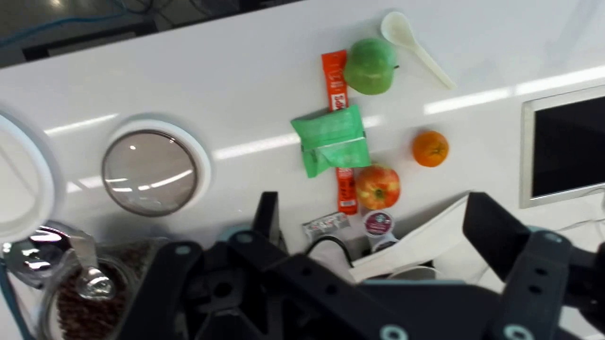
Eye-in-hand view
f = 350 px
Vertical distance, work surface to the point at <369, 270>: 3.2 cm
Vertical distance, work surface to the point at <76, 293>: 11.2 cm
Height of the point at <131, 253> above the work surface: 8.2 cm
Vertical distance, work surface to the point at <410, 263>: 2.9 cm
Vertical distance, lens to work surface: 50.1 cm
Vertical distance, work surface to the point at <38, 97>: 0.0 cm
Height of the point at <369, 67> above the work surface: 6.0 cm
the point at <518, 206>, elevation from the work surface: 0.0 cm
